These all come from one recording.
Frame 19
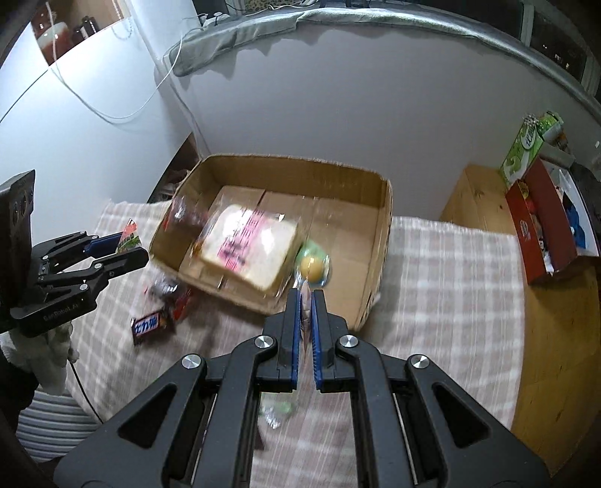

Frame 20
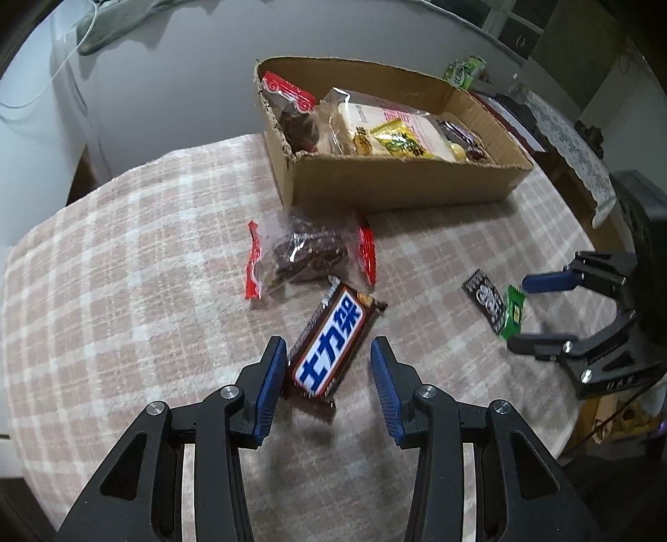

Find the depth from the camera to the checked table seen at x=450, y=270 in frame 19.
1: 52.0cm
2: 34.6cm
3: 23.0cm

3

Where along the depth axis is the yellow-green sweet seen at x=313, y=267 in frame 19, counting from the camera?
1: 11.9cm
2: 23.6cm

2

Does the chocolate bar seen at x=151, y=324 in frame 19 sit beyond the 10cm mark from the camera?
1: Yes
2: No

1

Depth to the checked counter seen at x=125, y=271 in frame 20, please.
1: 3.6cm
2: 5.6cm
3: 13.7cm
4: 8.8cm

3

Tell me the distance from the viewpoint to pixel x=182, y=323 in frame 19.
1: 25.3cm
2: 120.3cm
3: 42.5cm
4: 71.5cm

1

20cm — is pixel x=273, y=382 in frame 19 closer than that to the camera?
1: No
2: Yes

2

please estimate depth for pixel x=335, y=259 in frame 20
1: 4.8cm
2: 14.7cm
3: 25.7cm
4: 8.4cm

2

